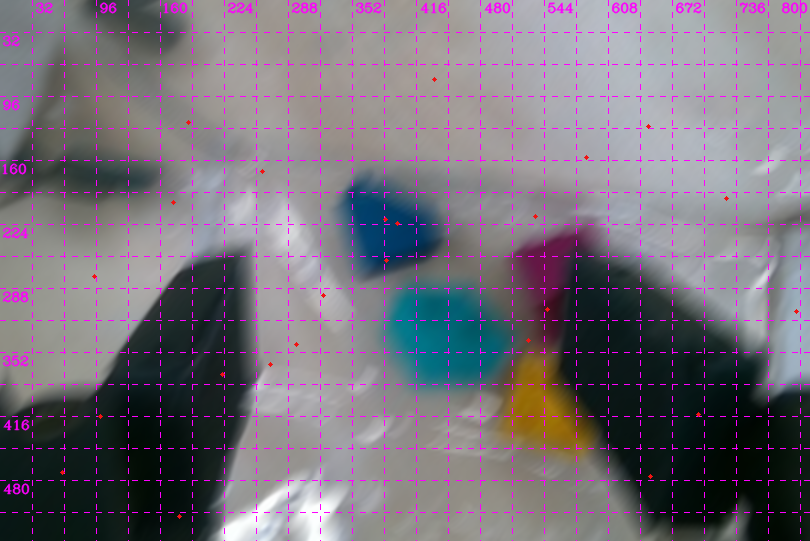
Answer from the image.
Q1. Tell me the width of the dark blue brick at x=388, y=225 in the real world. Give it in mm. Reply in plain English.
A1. The dark blue brick at x=388, y=225 is approximately 28 millimeters in width.

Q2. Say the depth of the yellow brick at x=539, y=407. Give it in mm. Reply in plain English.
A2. From the viewpoint of this photo, the yellow brick at x=539, y=407 is 228 millimeters away.

